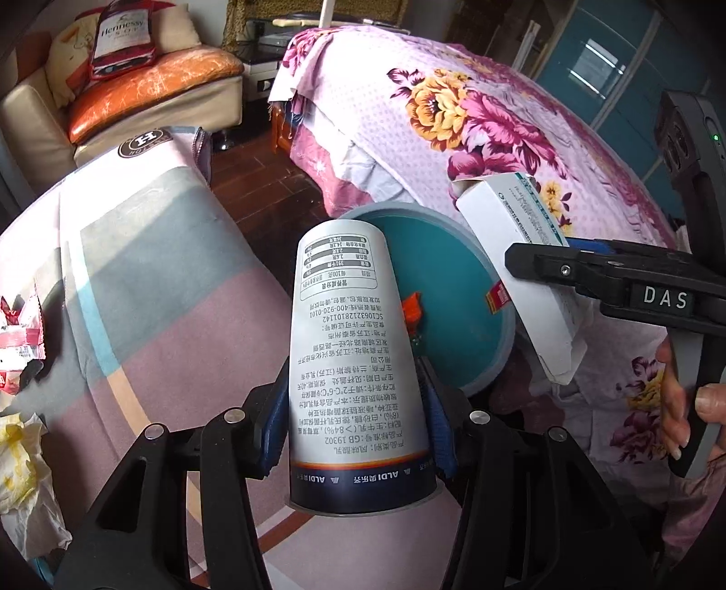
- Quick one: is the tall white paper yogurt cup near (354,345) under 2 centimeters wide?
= No
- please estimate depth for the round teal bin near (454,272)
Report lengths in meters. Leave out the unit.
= 0.373
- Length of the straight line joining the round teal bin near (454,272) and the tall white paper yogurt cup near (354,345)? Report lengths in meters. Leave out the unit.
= 0.322
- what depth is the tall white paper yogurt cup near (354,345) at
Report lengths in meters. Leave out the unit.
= 0.088
